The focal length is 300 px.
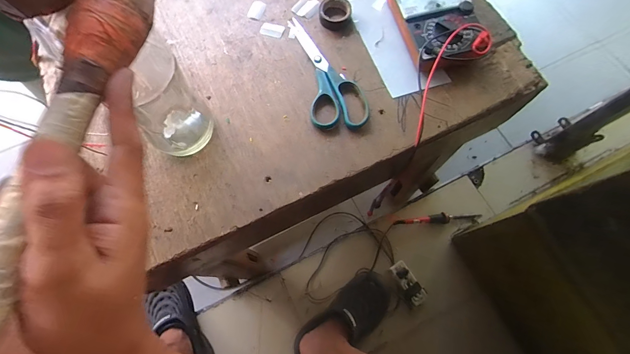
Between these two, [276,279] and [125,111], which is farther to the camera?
[276,279]

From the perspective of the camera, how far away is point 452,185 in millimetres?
892

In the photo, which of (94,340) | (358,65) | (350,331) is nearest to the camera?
(94,340)

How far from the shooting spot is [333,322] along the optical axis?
27.27 inches

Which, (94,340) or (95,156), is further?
(95,156)

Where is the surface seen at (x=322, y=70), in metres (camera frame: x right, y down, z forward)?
(0.010, -0.149, 0.426)

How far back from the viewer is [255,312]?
0.790 metres

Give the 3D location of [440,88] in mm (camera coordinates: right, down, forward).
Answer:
(176, -124, 425)

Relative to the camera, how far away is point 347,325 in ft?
2.230

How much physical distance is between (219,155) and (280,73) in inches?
5.81

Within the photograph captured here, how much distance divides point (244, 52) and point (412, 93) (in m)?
0.250

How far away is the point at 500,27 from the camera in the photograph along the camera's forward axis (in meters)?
0.458

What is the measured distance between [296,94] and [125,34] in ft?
0.853

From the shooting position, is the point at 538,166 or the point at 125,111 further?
the point at 538,166

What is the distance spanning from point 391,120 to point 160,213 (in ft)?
1.045

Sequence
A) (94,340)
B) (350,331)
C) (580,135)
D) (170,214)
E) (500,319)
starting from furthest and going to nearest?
(580,135) > (500,319) > (350,331) > (170,214) > (94,340)

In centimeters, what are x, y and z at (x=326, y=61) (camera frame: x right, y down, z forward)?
(1.6, -16.5, 43.1)

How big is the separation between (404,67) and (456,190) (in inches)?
22.18

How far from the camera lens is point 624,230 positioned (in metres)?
0.394

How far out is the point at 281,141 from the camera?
15.73 inches

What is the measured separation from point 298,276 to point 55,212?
0.723m

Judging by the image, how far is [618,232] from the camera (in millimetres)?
406

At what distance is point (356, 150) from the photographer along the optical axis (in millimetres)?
393
